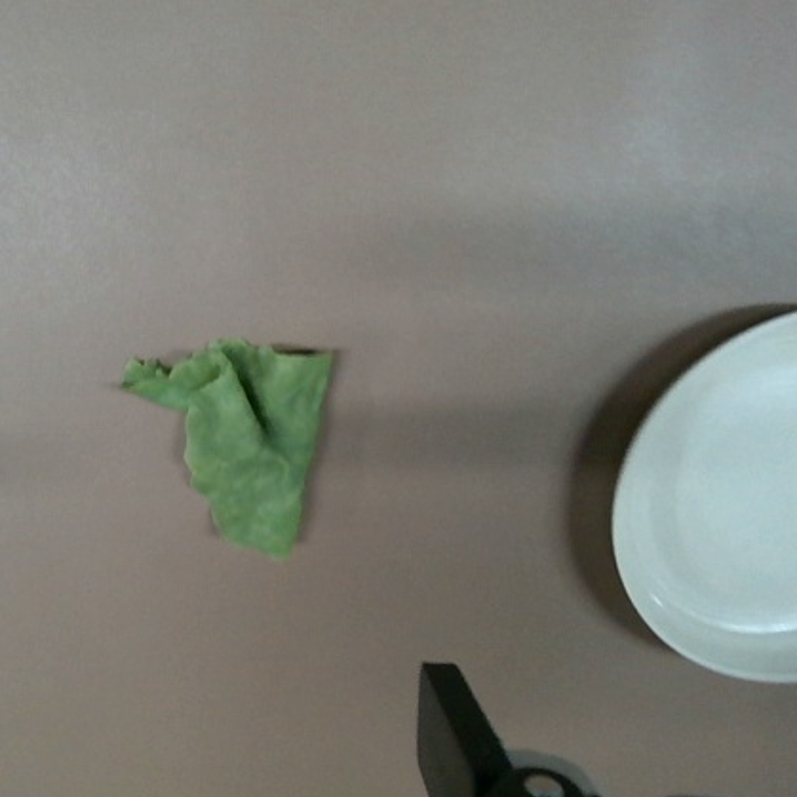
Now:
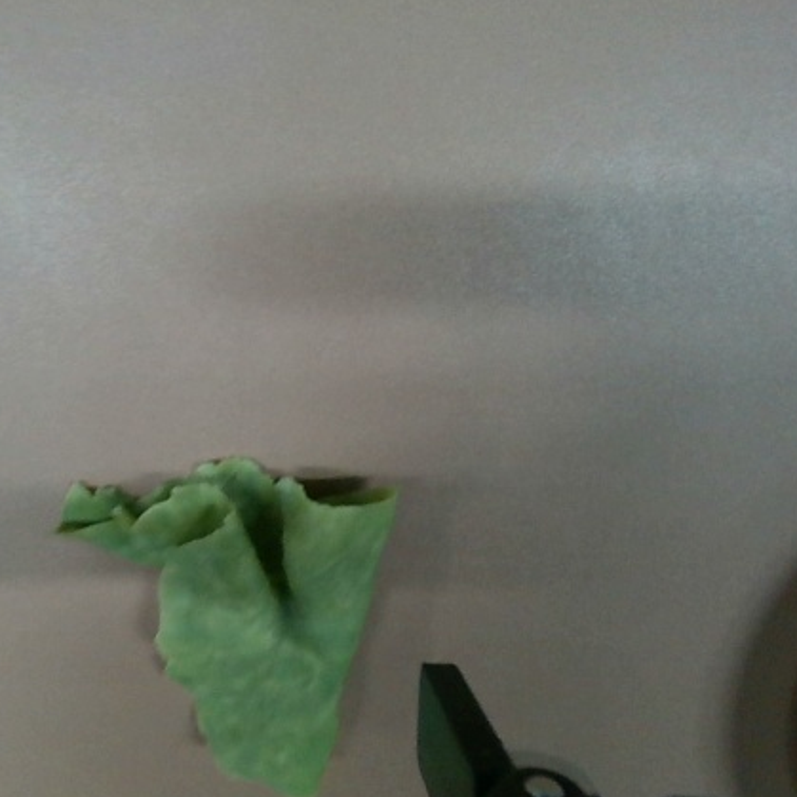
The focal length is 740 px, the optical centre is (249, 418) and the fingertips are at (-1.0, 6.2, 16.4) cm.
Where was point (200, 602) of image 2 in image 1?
[212, 427]
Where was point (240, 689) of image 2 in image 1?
[238, 489]
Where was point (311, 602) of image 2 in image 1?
[279, 422]
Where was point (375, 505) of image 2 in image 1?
[317, 355]
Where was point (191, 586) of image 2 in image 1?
[206, 418]
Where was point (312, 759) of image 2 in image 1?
[285, 529]
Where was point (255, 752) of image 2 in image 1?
[249, 527]
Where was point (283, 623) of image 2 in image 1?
[263, 438]
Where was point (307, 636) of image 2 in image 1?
[279, 446]
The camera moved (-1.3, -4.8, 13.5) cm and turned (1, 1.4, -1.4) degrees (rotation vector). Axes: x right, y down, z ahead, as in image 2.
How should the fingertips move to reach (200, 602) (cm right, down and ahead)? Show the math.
Same point in image 1: (212, 427)
Lens distortion: small
Without the rotation = (212, 427) rotated by (-1, -1.4, 1.4) degrees = (193, 439)
Shift in y = 439 − 602 = -163 px
Pixels from centre = 439 − 418 = 21 px
Depth = (focal length × move down − pixels from centre × move ahead) ÷ shift = (740 × (-4.8) − 21 × 13.5) ÷ (-163) = (-3552 − 283.5) ÷ (-163) = -3835.5 ÷ (-163) = 23.5 cm
Right of the camera = (x − centre x) × depth ÷ focal length = (200 − 249) × 23.5 ÷ 740 = -1.6 cm
Down from the camera = (y − centre y) × depth ÷ focal length = (602 − 418) × 23.5 ÷ 740 = 5.8 cm
Offset = (right, down, depth) − fingertips = (-1.6, 5.8, 23.5) − (-1.0, 6.2, 16.4) = (-0.6, -0.4, 7.1) cm
Would the fingertips close on that exact spot? no
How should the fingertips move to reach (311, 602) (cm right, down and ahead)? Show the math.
Same point in image 1: (279, 422)
Lens distortion: small
Without the rotation = (279, 422) rotated by (-1, -1.4, 1.4) degrees = (261, 435)
Shift in y = 435 − 602 = -167 px
Pixels from centre = 435 − 418 = 17 px
Depth = (focal length × move down − pixels from centre × move ahead) ÷ shift = (740 × (-4.8) − 17 × 13.5) ÷ (-167) = (-3552 − 229.5) ÷ (-167) = -3781.5 ÷ (-167) = 22.6 cm
Right of the camera = (x − centre x) × depth ÷ focal length = (311 − 249) × 22.6 ÷ 740 = 1.9 cm
Down from the camera = (y − centre y) × depth ÷ focal length = (602 − 418) × 22.6 ÷ 740 = 5.6 cm
Offset = (right, down, depth) − fingertips = (1.9, 5.6, 22.6) − (-1.0, 6.2, 16.4) = (2.9, -0.6, 6.2) cm
Would the fingertips close on that exact spot? no
